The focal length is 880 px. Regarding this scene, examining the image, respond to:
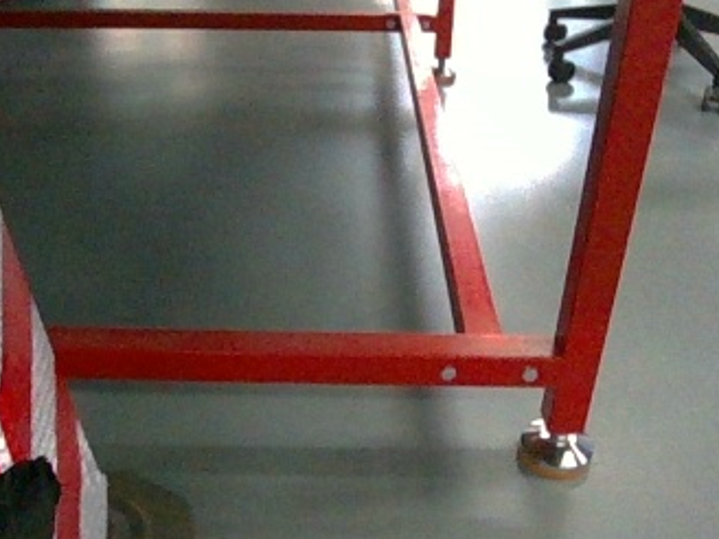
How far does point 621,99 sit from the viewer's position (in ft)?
2.350

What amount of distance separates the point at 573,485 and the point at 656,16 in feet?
1.541

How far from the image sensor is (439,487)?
0.892m

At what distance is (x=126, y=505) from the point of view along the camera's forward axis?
813 mm

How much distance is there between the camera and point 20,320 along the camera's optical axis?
0.586 meters

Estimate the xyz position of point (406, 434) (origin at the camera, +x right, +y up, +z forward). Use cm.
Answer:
(5.1, -18.2, 96.4)

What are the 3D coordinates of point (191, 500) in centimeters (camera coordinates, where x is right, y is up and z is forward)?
(-16.7, -23.0, 86.0)

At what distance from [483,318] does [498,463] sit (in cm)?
15.5

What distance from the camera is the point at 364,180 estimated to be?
5.158 ft

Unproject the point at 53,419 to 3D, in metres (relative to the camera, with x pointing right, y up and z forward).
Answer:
(-0.222, -0.109, 0.627)

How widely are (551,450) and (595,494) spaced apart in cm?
6.0

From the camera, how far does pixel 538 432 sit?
3.038ft

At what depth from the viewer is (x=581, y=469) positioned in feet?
2.980

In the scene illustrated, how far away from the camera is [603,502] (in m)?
0.881

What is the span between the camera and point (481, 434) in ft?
3.177
